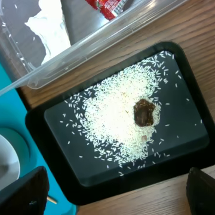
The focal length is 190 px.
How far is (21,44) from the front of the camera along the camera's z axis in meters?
0.338

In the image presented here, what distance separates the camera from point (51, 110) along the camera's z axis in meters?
0.359

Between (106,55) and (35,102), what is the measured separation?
0.161 m

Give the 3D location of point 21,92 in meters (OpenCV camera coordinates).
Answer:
(-0.161, -0.029, 0.370)

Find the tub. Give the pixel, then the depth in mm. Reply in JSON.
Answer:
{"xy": [16, 72], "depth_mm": 351}

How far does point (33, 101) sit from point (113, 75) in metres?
0.161

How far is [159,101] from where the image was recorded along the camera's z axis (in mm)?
305

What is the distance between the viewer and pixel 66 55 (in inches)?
8.83

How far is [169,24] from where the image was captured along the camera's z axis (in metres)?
0.280

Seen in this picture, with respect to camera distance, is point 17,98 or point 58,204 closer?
point 17,98

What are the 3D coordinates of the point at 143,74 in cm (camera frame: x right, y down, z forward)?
(5.7, -5.1, 30.3)

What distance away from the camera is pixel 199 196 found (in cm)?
7.9

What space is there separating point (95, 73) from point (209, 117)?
0.631 ft

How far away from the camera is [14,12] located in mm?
329

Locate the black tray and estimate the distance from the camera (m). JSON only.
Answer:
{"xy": [196, 149], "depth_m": 0.308}

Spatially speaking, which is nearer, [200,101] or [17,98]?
[200,101]

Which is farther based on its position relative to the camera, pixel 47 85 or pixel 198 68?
pixel 47 85

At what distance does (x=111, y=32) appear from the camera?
11.62 inches
